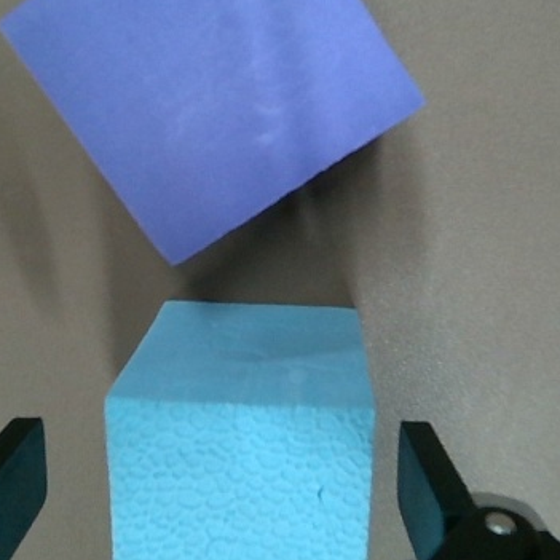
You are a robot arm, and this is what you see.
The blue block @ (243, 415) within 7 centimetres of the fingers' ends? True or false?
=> true
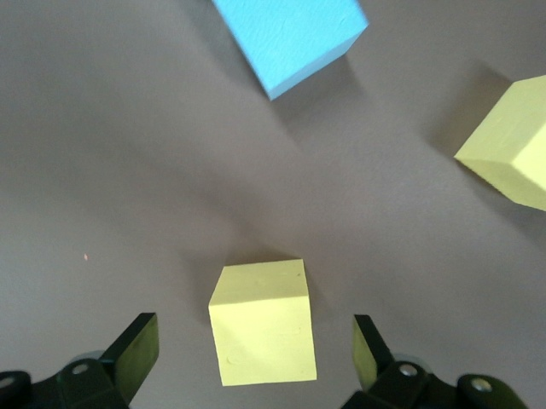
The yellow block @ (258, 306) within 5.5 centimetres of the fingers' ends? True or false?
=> true
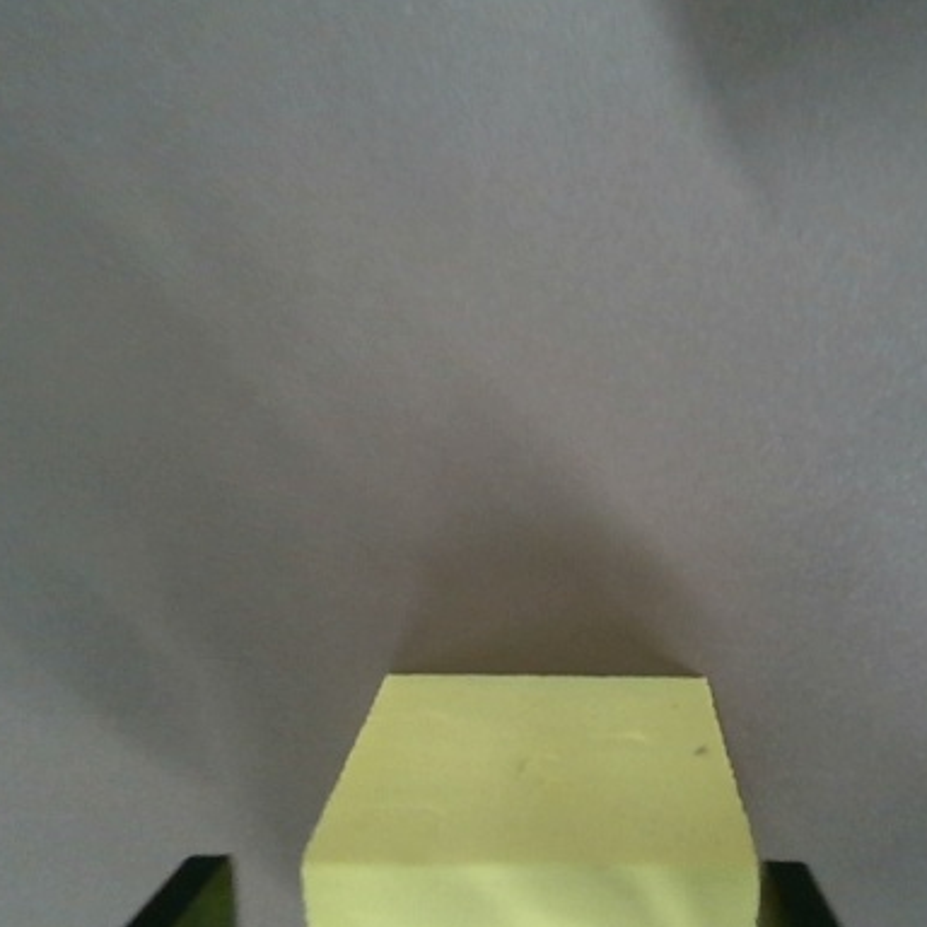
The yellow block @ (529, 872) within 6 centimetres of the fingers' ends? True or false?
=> true
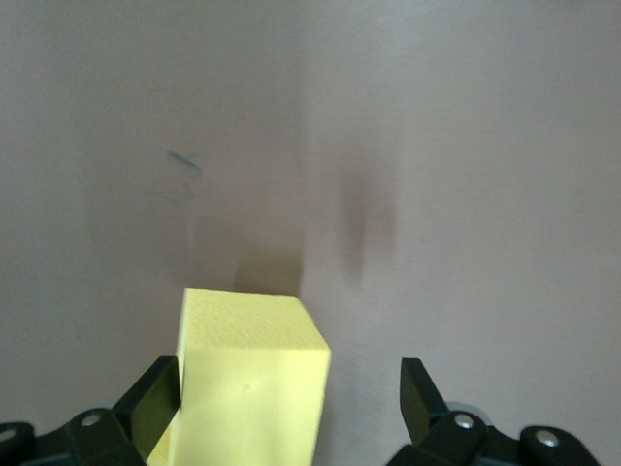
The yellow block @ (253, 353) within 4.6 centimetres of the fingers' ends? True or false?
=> true
